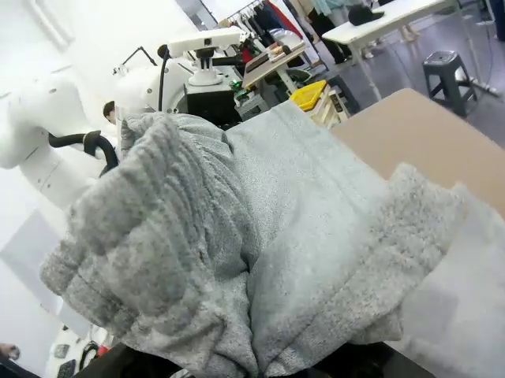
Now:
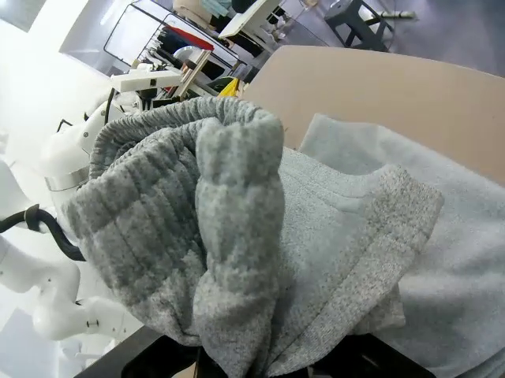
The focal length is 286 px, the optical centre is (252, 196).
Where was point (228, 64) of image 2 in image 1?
[308, 59]
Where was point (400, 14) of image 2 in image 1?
[489, 89]
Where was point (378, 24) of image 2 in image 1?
[466, 89]
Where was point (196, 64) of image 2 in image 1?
[291, 52]
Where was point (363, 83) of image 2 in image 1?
[487, 169]
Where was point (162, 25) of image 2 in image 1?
out of view
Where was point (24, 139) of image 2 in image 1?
[88, 49]
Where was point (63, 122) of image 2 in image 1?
[140, 49]
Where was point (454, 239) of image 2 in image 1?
out of view
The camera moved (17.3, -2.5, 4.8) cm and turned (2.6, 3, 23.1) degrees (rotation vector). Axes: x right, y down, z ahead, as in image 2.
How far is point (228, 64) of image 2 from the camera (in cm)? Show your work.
Match in image 1: (308, 59)
Lens distortion: too large to triangulate
Estimated depth ≈ 418.9 cm
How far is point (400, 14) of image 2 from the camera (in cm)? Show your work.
Match in image 1: (489, 89)
Lens distortion: too large to triangulate
Estimated depth ≈ 164.1 cm
